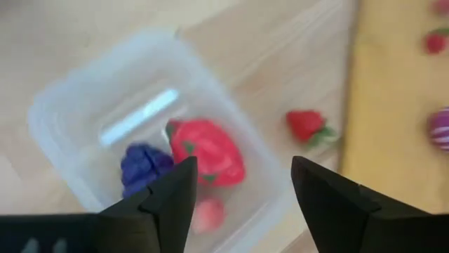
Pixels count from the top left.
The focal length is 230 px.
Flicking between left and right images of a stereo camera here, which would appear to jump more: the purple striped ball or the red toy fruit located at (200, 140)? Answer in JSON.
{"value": "the red toy fruit"}
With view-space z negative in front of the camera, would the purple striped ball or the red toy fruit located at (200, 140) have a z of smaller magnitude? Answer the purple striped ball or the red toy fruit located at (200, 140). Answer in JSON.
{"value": "the red toy fruit"}
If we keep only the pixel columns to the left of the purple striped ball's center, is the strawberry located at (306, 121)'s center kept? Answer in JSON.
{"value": "yes"}
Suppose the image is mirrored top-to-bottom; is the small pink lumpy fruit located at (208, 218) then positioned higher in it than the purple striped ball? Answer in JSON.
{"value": "yes"}
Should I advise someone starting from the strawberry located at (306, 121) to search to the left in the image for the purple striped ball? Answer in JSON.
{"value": "no"}
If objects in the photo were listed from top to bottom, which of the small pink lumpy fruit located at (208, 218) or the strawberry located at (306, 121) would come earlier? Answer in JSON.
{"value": "the strawberry"}
